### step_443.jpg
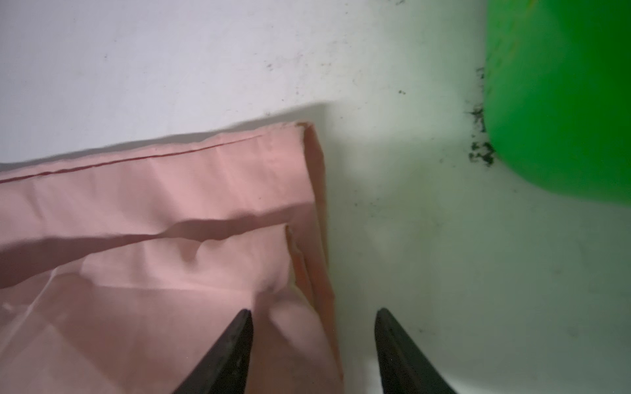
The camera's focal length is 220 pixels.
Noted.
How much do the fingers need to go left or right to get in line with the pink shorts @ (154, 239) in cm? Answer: 8.4 cm to the left
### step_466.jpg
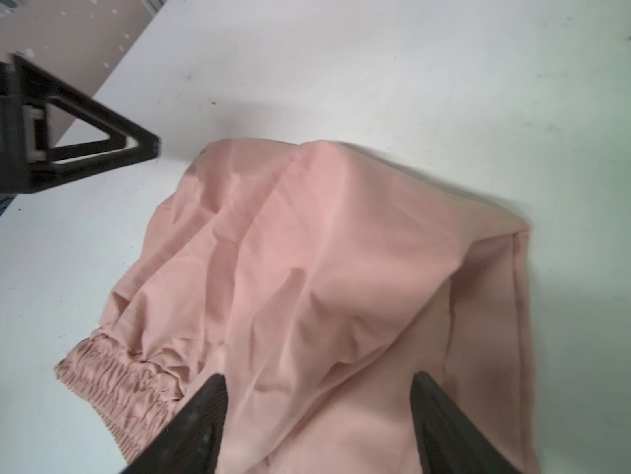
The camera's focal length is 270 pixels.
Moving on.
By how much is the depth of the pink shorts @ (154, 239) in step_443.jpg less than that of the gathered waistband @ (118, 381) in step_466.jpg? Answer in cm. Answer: 11.6 cm
